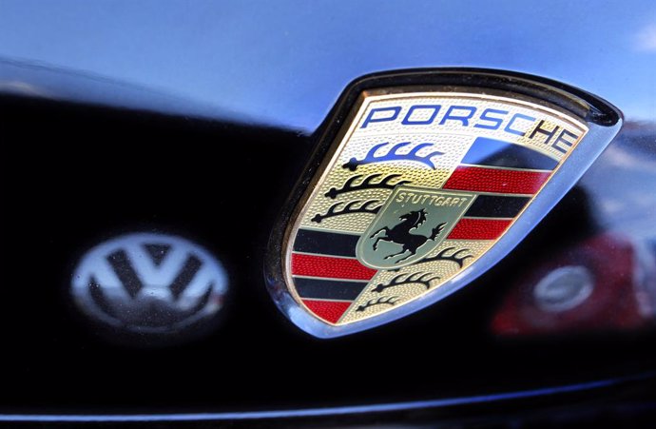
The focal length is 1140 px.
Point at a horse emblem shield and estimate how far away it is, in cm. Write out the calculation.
Position in the image: (424, 196)
Edge pixels: (273, 290), (595, 99)
Size in pixels = sqrt((595 - 273)^2 + (290 - 99)^2) = 374 px
Real size: about 6.2 cm
Distance from the camera = focal length * real size / size in pixels = 1140 * 6.2 / 374 = 18.9 cm
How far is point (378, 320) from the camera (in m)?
0.211
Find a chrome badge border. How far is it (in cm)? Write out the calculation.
Position in the image: (442, 83)
Edge pixels: (265, 271), (590, 94)
Size in pixels = sqrt((590 - 265)^2 + (271 - 94)^2) = 370 px
Real size: about 6.1 cm
Distance from the camera = focal length * real size / size in pixels = 1140 * 6.1 / 370 = 18.8 cm
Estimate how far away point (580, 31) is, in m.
0.183
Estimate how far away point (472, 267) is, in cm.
20.8
